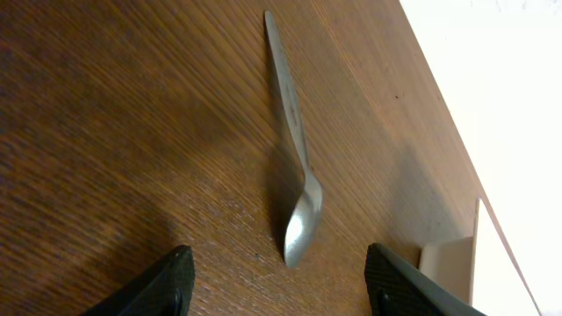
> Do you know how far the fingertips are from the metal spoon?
Distance is 48 millimetres.
